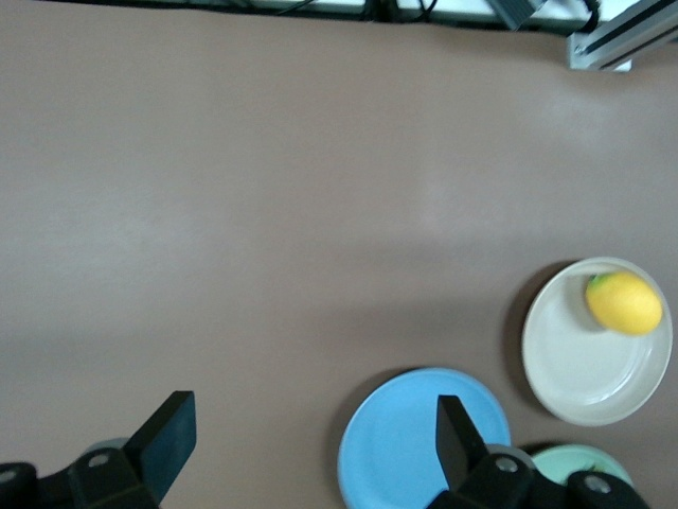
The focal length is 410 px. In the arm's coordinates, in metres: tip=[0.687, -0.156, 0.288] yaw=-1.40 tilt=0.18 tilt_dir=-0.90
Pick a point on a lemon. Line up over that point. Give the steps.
Lemon: pixel (624, 302)
Where the gripper would land: (292, 315)
Gap right in the image ≈ 0.356 m
Gap up in the image ≈ 0.010 m
Image right, in the arm's axes = (cos(yaw), sin(yaw)) = (cos(-1.40), sin(-1.40)) = (0.170, -0.985)
Image up, in the arm's axes = (-sin(yaw), cos(yaw)) = (0.985, 0.170)
Move = gap right * image right + gap up * image up = 0.356 * (0.170, -0.985) + 0.010 * (0.985, 0.170) = (0.070, -0.349) m
Goal = tip + move = (0.687, -0.156) + (0.070, -0.349) = (0.757, -0.505) m
Distance to move = sqrt(0.070^2 + (-0.349)^2) = 0.356 m
Lined up to begin with (within 0.02 m)? 0.356 >= 0.02, so no
